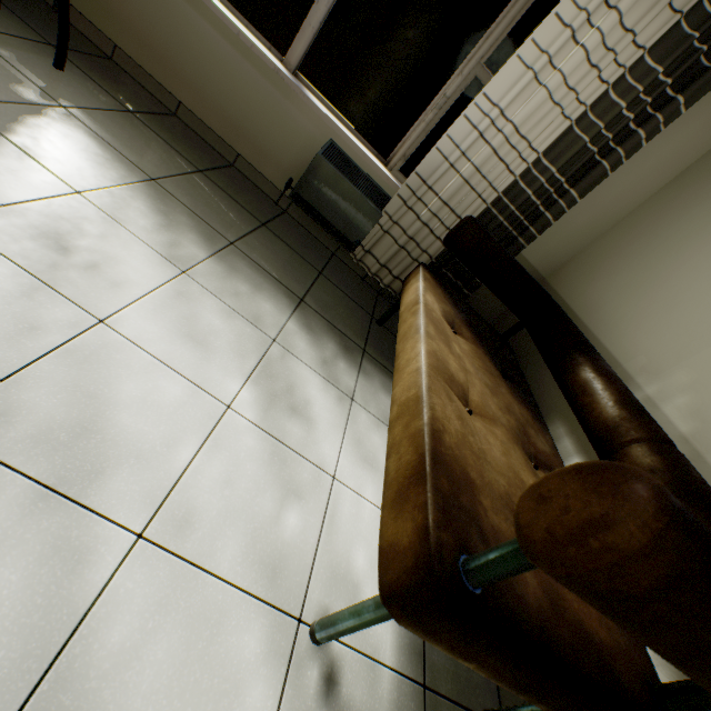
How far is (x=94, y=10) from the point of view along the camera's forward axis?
7.75 ft

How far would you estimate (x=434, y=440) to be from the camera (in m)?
1.01

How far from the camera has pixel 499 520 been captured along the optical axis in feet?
3.19

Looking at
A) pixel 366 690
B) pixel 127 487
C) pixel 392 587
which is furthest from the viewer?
pixel 366 690

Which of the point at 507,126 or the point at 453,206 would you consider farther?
the point at 453,206

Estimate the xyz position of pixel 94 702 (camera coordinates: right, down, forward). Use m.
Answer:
(-0.50, 0.66, 0.68)

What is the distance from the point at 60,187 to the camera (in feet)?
4.70

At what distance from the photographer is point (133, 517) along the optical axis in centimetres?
90

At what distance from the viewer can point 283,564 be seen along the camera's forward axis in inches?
42.5

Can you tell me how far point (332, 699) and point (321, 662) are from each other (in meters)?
0.08

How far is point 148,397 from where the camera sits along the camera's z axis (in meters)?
1.13

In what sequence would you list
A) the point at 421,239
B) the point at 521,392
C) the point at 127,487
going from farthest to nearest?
the point at 421,239 → the point at 521,392 → the point at 127,487

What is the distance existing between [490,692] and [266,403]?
1.34 metres

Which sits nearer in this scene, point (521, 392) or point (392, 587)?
point (392, 587)

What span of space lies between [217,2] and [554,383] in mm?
3161

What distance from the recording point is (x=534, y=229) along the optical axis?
2516 millimetres

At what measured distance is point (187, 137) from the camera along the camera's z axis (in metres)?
2.51

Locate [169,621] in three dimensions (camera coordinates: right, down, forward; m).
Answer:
(-0.43, 0.62, 0.82)

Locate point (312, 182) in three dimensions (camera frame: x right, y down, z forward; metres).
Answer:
(-0.31, -1.27, 2.61)

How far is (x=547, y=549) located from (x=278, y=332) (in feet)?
4.81

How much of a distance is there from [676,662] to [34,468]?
1.40 m

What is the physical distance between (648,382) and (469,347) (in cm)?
80
